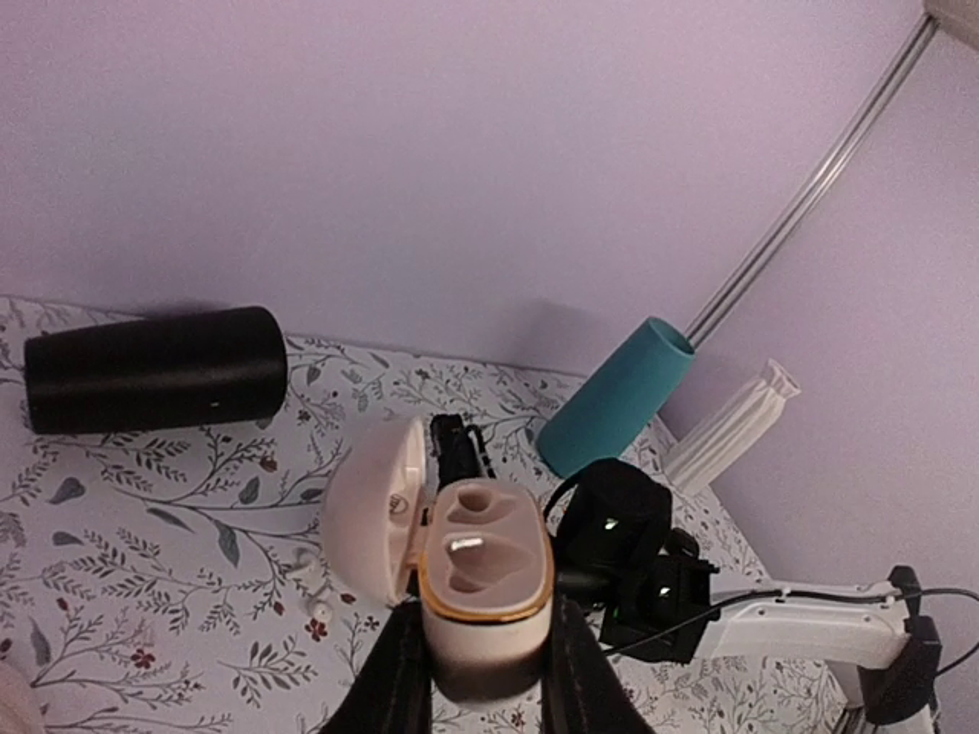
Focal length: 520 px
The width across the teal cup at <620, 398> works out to 8 centimeters.
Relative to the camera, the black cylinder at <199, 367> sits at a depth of 35 centimeters.
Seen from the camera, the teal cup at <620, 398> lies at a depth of 57 centimeters.
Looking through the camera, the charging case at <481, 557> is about 8 centimeters away.
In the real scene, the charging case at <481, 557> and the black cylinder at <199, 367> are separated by 34 centimeters, point to point.
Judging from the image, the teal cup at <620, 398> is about 22 centimeters long.
